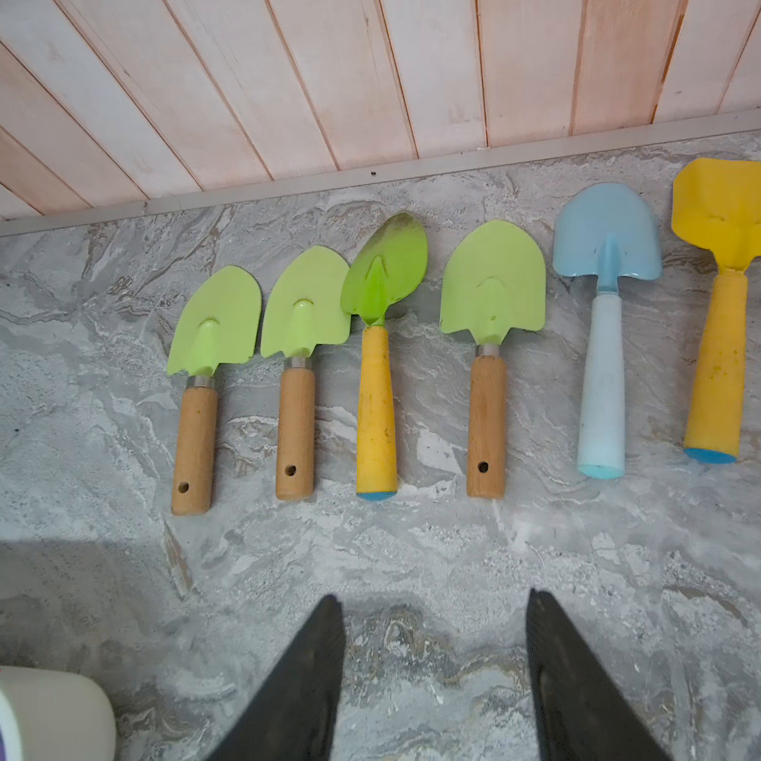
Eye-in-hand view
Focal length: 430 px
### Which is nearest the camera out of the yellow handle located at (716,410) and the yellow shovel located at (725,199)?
The yellow handle sits closer.

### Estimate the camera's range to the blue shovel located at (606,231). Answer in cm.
28.3 centimeters, roughly.

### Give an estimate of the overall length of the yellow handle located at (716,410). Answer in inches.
About 4.2 inches.

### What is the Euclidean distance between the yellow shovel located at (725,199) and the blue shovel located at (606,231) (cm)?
That's roughly 7.3 centimeters.

